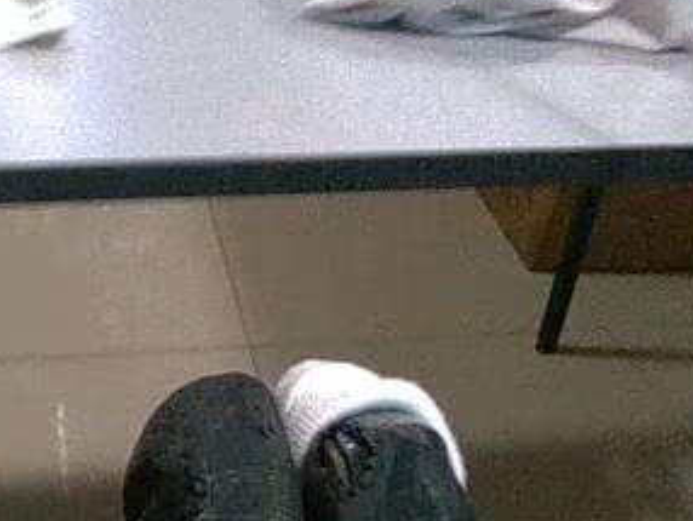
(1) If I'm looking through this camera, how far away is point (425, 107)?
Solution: Around 40.4 centimetres
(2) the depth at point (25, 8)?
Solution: Around 42.7 centimetres
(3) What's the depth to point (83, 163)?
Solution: Around 33.7 centimetres
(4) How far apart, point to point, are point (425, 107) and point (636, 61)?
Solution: Around 12.0 centimetres
